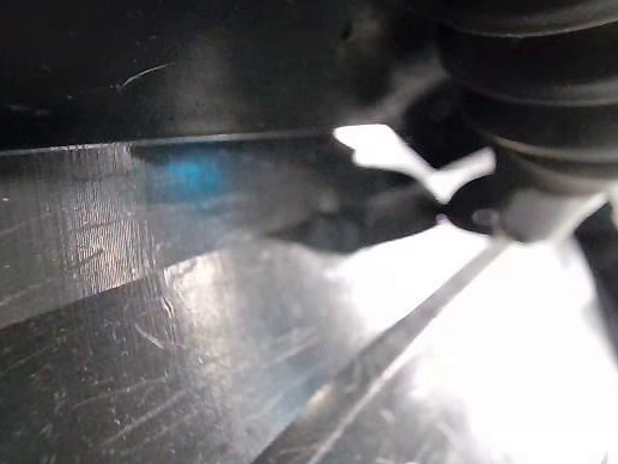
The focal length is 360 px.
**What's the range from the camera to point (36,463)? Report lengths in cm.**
7.9 cm

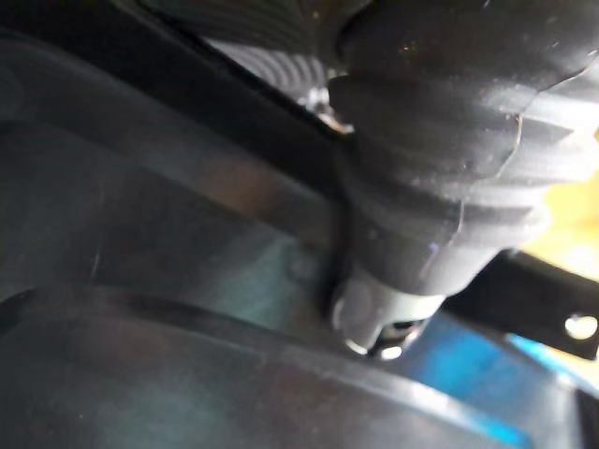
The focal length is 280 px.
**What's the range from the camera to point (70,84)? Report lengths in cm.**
8.3 cm

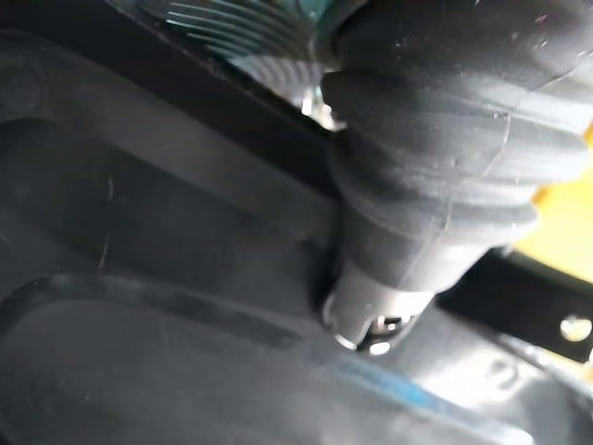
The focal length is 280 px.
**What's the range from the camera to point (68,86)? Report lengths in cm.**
8.4 cm

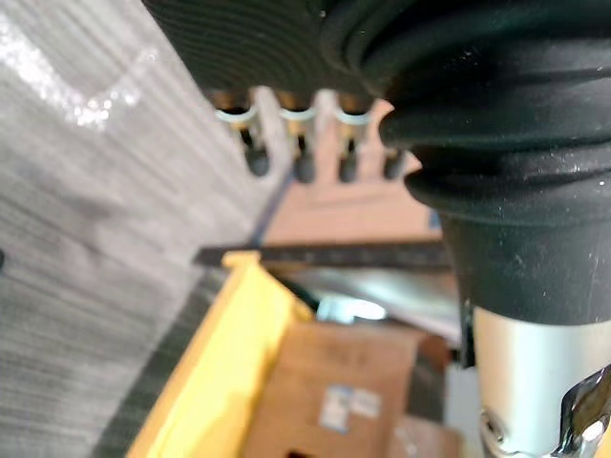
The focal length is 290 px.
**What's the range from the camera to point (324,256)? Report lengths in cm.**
45.2 cm

